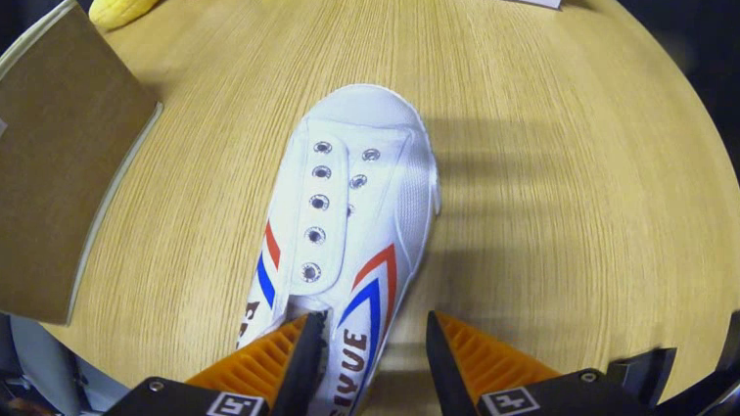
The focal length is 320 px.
Prompt: Estimate depth: point column 479, row 372. Measure in millimeters. Answer in JSON.
Response: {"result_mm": 93}

Prompt: Could you tell me how far apart point column 592, row 16 and point column 318, row 74 really are, in millimeters? Answer in JSON.
Response: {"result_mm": 405}

Prompt: What's the z-distance of point column 250, row 249 from the camera, in millimeters? Answer in JSON.
Response: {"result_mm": 198}

Prompt: which one closer to camera, point column 428, row 10 or point column 619, row 195? Answer in JSON.
Response: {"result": "point column 619, row 195"}

Prompt: the camera and point column 318, row 74 less than 110 mm apart? Answer in JSON.
Response: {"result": false}

Prompt: Estimate the camera's range to point column 592, row 16. Measure in millimeters. Answer in JSON.
Response: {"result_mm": 290}

Prompt: the camera and point column 319, row 406 less than 200 mm apart? Answer in JSON.
Response: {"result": true}

